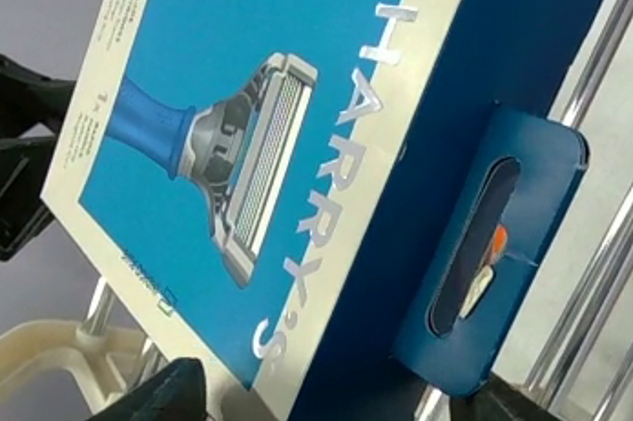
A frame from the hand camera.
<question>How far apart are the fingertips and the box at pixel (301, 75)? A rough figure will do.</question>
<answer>6 centimetres</answer>
